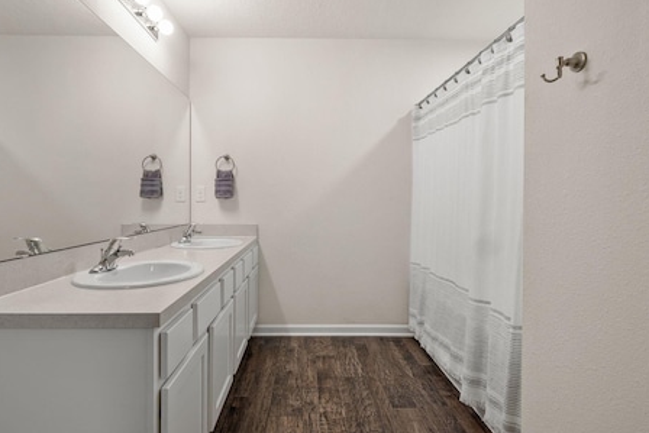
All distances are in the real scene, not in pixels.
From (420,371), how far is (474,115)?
5.04 feet

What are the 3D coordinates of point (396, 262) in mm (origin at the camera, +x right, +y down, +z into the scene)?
(555, 362, 3022)

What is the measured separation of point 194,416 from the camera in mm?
1293

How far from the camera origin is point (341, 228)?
2978 millimetres

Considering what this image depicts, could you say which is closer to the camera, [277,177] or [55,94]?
[55,94]

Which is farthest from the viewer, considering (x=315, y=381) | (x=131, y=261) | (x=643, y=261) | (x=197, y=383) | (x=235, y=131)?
(x=235, y=131)

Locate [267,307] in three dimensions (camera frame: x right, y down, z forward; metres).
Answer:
(-0.45, 0.71, 2.94)

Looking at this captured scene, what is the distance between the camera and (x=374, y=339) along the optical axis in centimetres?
293

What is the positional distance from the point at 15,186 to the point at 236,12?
6.12 feet

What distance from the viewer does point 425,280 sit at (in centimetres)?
269

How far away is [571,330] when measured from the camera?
1098 millimetres

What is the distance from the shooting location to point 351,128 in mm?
2952

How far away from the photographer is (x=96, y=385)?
948 millimetres

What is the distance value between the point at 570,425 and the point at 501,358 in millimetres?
582

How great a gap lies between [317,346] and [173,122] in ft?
6.10

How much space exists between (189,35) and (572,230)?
2.82 meters

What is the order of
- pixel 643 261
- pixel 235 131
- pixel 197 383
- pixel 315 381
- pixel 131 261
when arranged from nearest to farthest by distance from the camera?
pixel 643 261
pixel 197 383
pixel 131 261
pixel 315 381
pixel 235 131

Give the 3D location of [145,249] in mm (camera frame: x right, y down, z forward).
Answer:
(-1011, 186, 2096)

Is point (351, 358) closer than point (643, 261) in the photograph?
No

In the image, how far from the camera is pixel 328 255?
2979 mm

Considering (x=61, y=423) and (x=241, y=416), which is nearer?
(x=61, y=423)

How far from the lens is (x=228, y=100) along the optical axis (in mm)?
2882

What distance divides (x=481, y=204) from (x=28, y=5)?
1983 mm
